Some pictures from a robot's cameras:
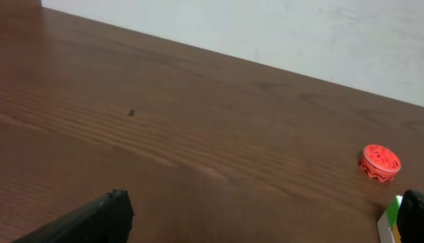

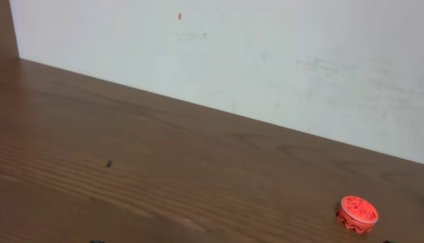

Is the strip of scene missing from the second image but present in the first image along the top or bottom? Bottom.
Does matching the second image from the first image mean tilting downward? No.
